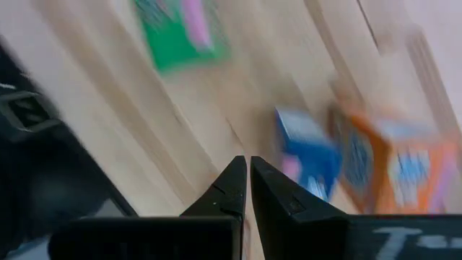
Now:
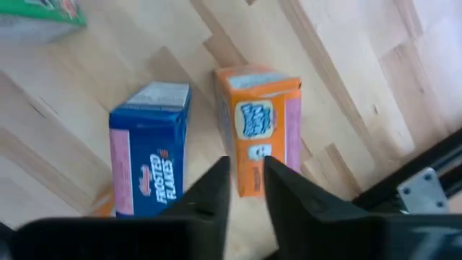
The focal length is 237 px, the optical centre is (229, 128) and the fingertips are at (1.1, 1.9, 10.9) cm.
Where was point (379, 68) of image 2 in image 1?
out of view
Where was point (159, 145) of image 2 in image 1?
[318, 170]
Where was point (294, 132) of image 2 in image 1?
[442, 184]
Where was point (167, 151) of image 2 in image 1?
[322, 176]
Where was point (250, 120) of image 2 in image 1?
[405, 167]
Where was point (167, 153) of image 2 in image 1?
[323, 178]
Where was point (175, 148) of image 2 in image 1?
[332, 175]
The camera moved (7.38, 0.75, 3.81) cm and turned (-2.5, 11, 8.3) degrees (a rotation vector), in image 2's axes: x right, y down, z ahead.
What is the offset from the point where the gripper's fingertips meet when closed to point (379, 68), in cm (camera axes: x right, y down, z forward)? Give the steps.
Same point in image 1: out of view, so can't triangulate
Depth ≈ 26.4 cm
Right of the camera ≈ 16.9 cm
Down from the camera ≈ -6.7 cm
From the fingertips = (right, down, depth) − fingertips = (16.9, -6.7, 26.4) − (1.1, 1.9, 10.9) = (15.8, -8.6, 15.5) cm
Between the fingers? no
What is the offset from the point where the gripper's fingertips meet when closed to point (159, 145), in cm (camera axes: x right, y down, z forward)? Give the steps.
Same point in image 1: (318, 170)
Lens distortion: small
With the camera's turn undone = (318, 170) rotated by (2.5, -11, -8.3) degrees = (273, 148)
Parallax in x = 273 − 159 = 114 px
Pixels from centre = 273 − 229 = 44 px
Depth = (focal length × move right − pixels from centre × move ahead) ÷ parallax = (237 × 7.38 − 44 × 3.81) ÷ 114 = (1749.06 − 167.64) ÷ 114 = 1581.42 ÷ 114 = 13.9 cm
Right of the camera = (x − centre x) × depth ÷ focal length = (159 − 229) × 13.9 ÷ 237 = -4.1 cm
Down from the camera = (y − centre y) × depth ÷ focal length = (145 − 128) × 13.9 ÷ 237 = 1.0 cm
From the fingertips = (right, down, depth) − fingertips = (-4.1, 1.0, 13.9) − (1.1, 1.9, 10.9) = (-5.2, -0.9, 3.0) cm
Between the fingers? no
